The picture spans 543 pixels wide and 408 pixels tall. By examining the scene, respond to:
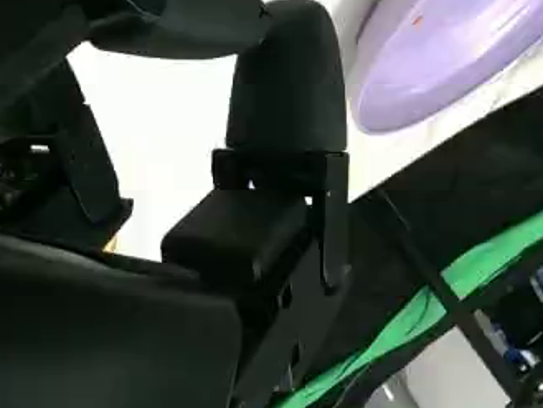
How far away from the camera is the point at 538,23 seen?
40.6 centimetres

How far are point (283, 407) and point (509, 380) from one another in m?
0.305

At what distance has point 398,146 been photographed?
1.735 ft

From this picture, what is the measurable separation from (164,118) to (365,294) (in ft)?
2.404

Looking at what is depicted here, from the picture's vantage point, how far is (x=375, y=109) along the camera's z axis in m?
0.368

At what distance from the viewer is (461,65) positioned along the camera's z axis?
16.16 inches

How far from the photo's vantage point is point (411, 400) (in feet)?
5.566

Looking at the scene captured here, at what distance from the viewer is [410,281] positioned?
94.7 cm

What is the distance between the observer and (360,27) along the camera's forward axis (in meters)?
0.301

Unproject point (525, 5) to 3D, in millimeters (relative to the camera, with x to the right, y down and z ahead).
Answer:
(158, -123, 396)

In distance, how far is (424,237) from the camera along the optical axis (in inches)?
36.89

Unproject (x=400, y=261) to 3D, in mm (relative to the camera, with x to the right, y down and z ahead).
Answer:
(185, 82, 954)

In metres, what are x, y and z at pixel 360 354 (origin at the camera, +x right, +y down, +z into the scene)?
(0.125, 0.210, 0.937)

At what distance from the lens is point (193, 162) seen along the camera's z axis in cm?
31.2
